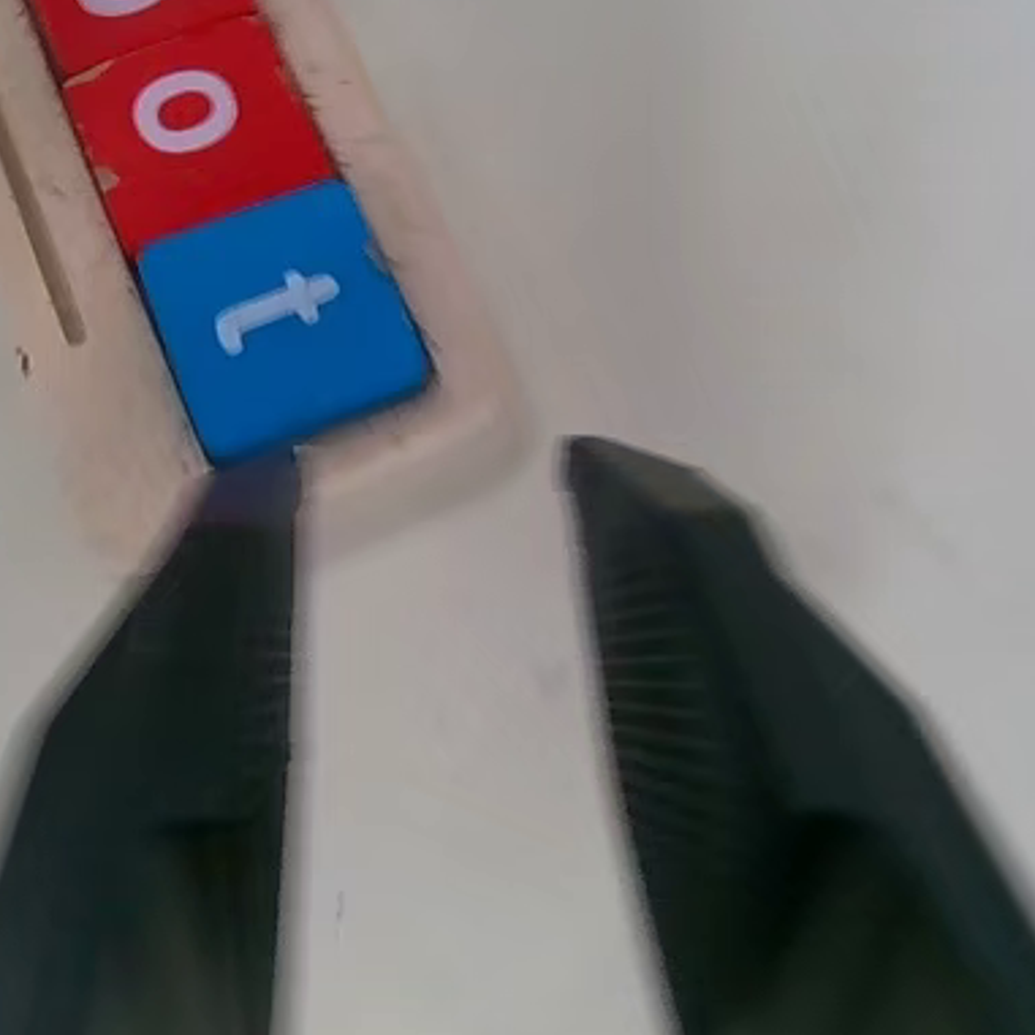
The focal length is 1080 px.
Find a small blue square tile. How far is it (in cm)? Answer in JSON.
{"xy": [286, 330], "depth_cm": 13.3}
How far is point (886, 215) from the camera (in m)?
0.160
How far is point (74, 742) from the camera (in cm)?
6.6
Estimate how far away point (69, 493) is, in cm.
13.8
